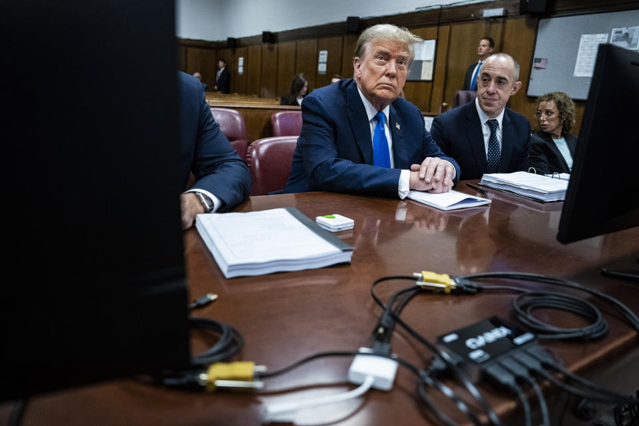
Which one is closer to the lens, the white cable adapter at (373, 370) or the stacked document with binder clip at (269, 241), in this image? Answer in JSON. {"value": "white cable adapter"}
